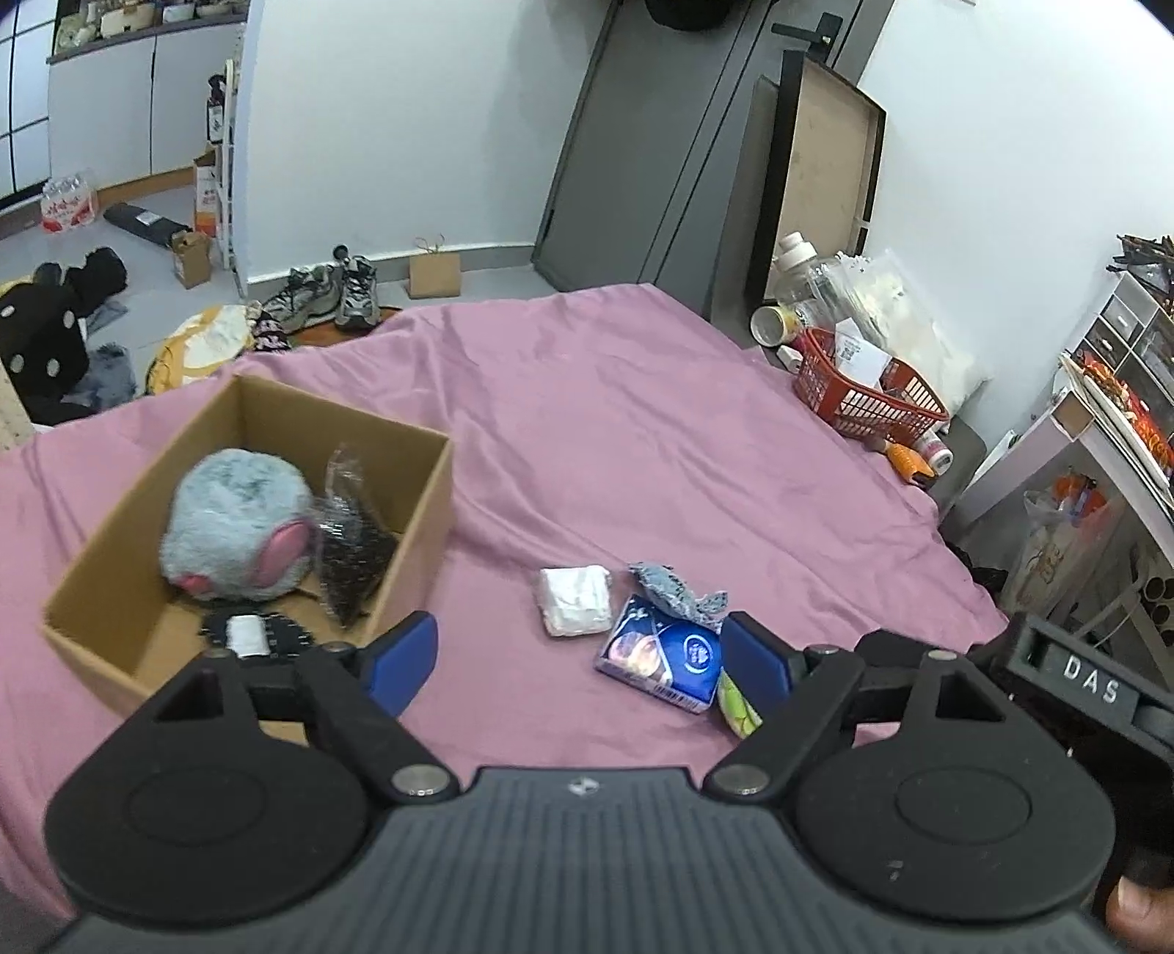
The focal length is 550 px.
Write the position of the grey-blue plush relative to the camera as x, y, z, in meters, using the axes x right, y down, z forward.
(-0.178, 0.024, 0.241)
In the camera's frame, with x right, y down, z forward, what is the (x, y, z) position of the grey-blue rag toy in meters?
(0.055, 0.059, 0.320)
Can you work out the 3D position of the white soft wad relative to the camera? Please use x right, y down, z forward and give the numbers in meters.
(-0.002, 0.068, 0.323)
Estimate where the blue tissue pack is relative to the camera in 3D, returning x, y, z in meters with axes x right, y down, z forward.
(0.048, 0.097, 0.311)
